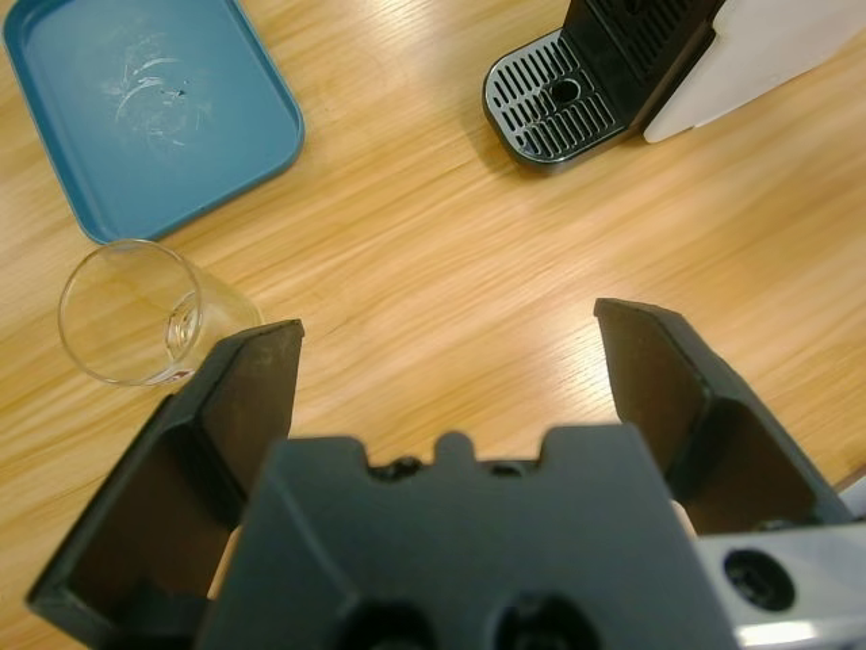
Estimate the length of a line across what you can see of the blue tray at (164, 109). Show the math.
Real size ≈ 17.1 cm
Edge pixels: (43, 139), (257, 40)
Size in pixels = sqrt((257 - 43)^2 + (139 - 40)^2) = 236 px
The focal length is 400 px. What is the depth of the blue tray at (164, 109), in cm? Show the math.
Depth = focal length * real size / size in pixels = 400 * 17.1 / 236 = 29.0 cm
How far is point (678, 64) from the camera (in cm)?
21.1
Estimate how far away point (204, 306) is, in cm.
20.6
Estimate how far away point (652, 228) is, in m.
0.285
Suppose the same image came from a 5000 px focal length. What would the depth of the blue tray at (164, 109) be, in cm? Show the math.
Depth = focal length * real size / size in pixels = 5000 * 17.1 / 236 = 362.3 cm
